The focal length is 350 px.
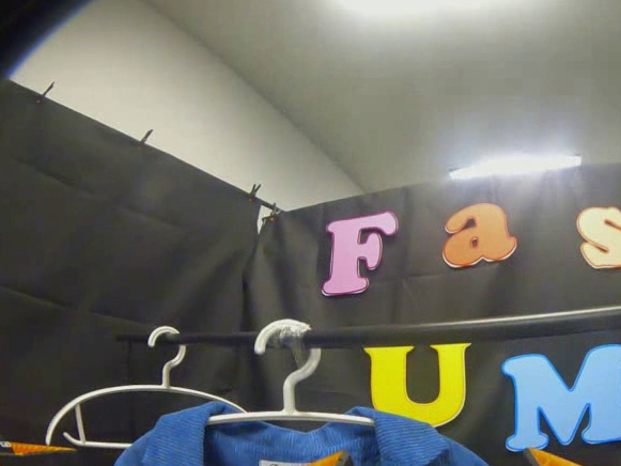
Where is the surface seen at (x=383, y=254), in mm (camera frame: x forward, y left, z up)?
(1069, -230, -79)

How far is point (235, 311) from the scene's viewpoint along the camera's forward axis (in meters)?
1.207

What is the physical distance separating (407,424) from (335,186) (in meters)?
2.917

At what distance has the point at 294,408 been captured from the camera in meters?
0.258

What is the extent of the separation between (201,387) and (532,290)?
3.396 feet

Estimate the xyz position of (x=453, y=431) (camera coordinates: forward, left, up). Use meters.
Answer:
(0.657, -0.321, -0.553)

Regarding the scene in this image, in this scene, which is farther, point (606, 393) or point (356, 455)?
point (606, 393)

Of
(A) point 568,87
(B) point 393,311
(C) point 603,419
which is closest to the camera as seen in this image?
(C) point 603,419

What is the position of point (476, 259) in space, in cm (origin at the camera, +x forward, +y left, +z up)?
(87.5, -45.9, -7.5)

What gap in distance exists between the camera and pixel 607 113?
1.709 meters

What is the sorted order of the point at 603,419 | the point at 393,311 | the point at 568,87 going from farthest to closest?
the point at 568,87 → the point at 393,311 → the point at 603,419

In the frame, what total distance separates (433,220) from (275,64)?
202.0 cm

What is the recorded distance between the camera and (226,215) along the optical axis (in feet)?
4.550

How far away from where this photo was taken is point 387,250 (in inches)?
42.04

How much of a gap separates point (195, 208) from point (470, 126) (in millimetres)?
2120

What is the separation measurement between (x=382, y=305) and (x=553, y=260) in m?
0.515

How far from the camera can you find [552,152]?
2.251 meters

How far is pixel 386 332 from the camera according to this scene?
0.232 metres

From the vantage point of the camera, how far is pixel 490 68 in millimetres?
1864

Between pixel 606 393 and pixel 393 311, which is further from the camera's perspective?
pixel 393 311

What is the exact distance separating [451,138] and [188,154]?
77.07 inches

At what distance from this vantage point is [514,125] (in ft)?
7.212
